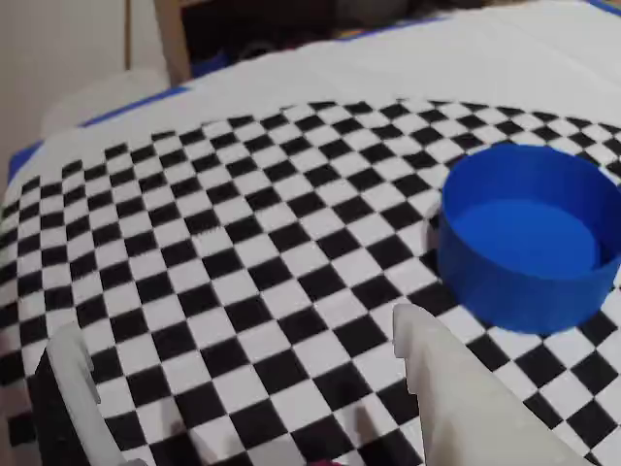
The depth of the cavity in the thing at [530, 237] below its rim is 1.5 inches.
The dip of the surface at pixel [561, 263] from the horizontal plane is 1°.
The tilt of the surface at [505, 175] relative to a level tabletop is 90°.
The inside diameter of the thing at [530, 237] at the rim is 3.8 inches.
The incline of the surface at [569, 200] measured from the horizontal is 89°.
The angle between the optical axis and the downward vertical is 48°.
